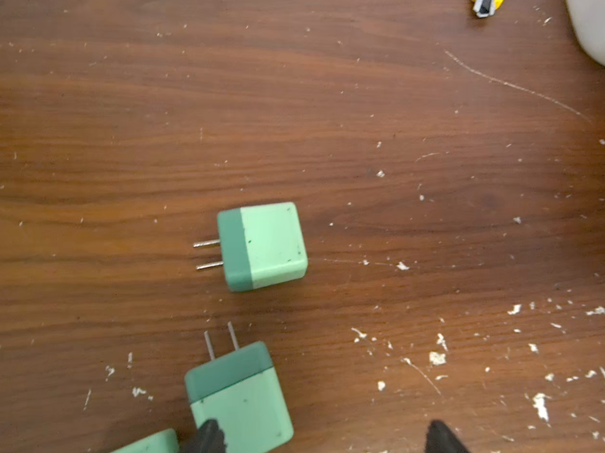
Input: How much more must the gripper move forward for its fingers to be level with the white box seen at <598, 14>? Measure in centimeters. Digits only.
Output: 27.9
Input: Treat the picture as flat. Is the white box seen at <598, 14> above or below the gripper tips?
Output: above
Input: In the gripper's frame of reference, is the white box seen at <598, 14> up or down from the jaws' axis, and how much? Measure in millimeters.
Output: up: 128
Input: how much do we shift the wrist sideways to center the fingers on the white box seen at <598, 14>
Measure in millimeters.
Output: right: 245
